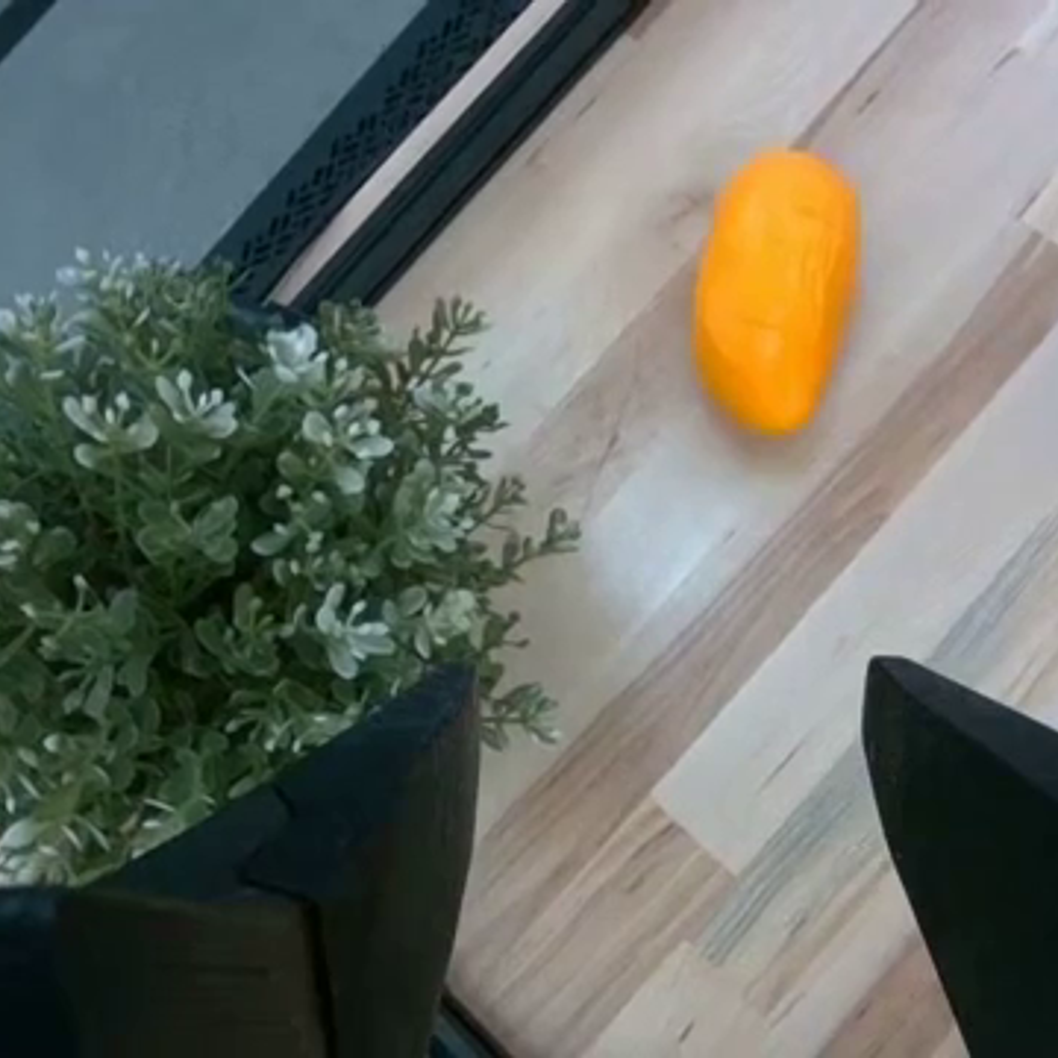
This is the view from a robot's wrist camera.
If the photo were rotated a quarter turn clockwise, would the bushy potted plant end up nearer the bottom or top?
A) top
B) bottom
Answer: A
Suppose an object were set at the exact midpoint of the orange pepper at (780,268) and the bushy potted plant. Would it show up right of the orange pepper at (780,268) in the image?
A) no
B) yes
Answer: A
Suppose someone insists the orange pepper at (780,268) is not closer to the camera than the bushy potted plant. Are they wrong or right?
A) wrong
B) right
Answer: B
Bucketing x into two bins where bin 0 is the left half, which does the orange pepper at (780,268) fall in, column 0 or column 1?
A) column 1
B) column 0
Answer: A
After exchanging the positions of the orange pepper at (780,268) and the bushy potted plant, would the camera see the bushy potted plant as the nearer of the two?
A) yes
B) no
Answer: B
